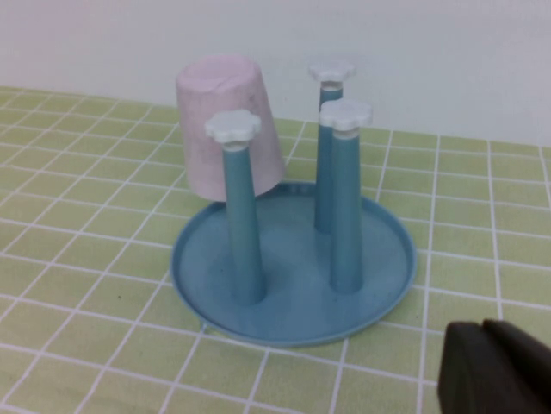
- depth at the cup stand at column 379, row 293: 39 cm
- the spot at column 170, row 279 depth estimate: 42 cm
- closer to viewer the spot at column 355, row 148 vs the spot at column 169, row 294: the spot at column 355, row 148
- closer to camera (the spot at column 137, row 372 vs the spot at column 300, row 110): the spot at column 137, row 372
